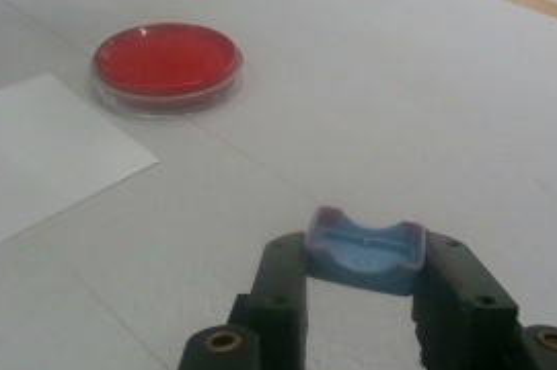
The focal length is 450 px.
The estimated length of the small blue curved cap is 0.9in.
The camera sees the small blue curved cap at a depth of 3.2in.
